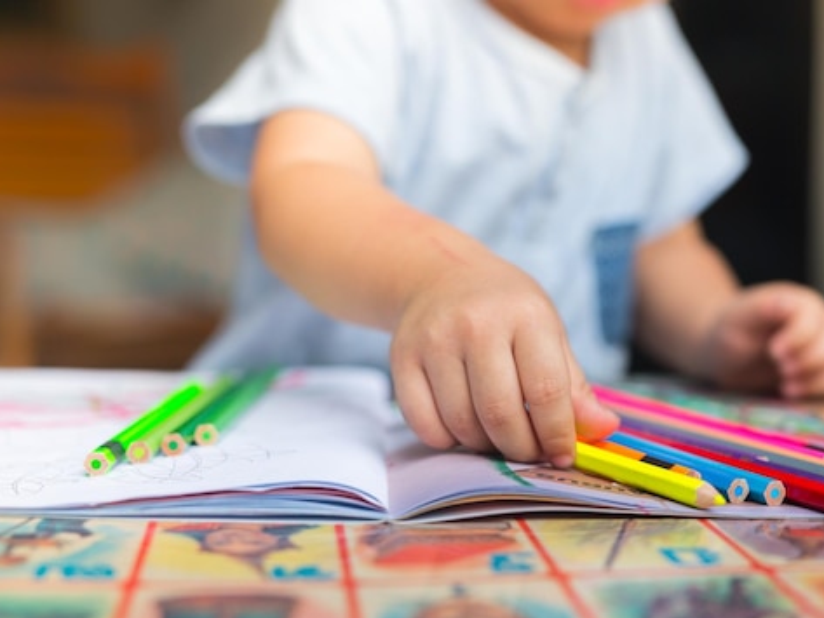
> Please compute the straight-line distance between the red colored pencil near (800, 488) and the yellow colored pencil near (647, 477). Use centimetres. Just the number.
5
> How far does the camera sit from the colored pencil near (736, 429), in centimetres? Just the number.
66
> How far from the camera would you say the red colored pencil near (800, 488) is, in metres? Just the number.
0.58
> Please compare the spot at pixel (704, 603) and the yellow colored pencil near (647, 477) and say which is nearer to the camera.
spot at pixel (704, 603)
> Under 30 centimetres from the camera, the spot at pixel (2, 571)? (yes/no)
No
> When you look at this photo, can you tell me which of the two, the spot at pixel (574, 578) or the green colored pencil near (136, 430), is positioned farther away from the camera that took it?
green colored pencil near (136, 430)
